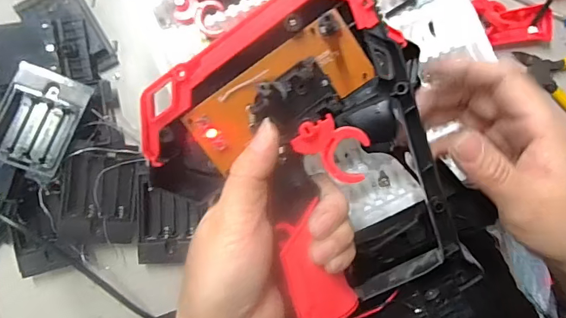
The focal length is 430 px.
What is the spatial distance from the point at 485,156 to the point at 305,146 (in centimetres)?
8.9

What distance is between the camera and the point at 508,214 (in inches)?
8.29

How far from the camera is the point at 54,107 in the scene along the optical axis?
1.207 ft

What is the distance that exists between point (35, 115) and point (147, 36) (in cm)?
11.2

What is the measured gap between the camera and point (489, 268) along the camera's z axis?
0.301 meters

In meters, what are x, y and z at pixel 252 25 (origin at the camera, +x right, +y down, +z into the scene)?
(-0.014, -0.066, 0.218)

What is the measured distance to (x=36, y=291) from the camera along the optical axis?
39.4cm

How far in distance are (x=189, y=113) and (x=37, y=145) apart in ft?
0.640

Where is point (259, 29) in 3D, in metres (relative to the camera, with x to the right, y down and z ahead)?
(-0.010, -0.064, 0.219)

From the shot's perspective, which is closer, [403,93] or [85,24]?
[403,93]

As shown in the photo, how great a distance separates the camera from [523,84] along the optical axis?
21.4 centimetres

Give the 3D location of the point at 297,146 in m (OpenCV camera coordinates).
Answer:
(0.009, -0.006, 0.222)

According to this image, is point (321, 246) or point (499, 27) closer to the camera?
point (321, 246)

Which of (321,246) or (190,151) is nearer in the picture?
(321,246)

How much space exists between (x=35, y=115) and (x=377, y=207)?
0.283 meters

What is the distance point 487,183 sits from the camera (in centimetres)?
20.3

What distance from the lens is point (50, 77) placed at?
0.363 m

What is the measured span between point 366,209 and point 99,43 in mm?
268

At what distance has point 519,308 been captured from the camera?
28.7 centimetres

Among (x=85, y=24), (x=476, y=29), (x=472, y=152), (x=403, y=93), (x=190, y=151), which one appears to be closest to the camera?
(x=472, y=152)

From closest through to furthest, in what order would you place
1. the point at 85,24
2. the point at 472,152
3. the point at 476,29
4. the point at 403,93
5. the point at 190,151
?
the point at 472,152, the point at 403,93, the point at 190,151, the point at 476,29, the point at 85,24

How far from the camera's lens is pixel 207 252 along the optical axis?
0.219 m

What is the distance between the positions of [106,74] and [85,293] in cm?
19.2
